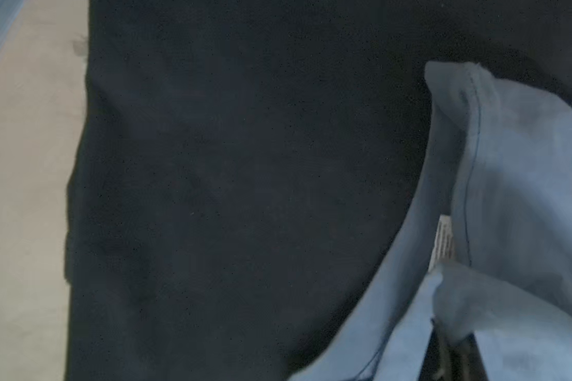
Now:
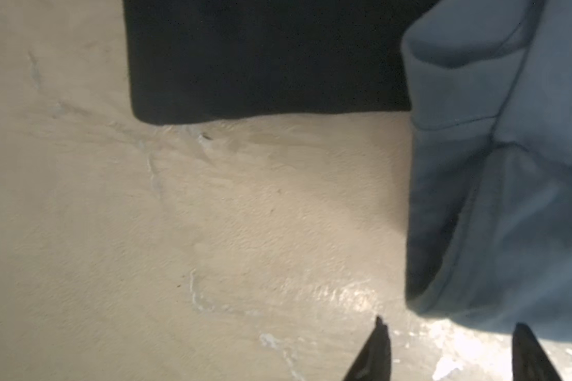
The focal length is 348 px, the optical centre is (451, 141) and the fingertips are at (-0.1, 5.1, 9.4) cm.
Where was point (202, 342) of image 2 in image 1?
out of view
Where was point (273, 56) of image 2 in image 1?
out of view
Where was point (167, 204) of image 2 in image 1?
out of view
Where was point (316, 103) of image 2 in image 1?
out of view
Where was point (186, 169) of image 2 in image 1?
out of view
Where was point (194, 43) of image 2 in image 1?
[124, 374]
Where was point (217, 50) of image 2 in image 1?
[142, 379]
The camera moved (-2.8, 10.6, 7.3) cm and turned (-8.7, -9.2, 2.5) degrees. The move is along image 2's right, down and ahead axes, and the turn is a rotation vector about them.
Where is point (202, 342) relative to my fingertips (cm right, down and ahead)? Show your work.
In image 1: out of view, so can't triangulate
Depth ≈ 15.0 cm
Right of the camera ≈ -10.7 cm
Down from the camera ≈ 8.1 cm
From the fingertips = (right, down, depth) − fingertips = (-10.7, 8.1, 15.0) − (-0.1, 5.1, 9.4) = (-10.6, 3.0, 5.6) cm
Between the fingers? no
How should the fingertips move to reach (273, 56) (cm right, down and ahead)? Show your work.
In image 1: out of view, so can't triangulate
Depth ≈ 11.3 cm
Right of the camera ≈ -5.8 cm
Down from the camera ≈ -2.6 cm
From the fingertips = (right, down, depth) − fingertips = (-5.8, -2.6, 11.3) − (-0.1, 5.1, 9.4) = (-5.7, -7.7, 1.9) cm
Between the fingers? no
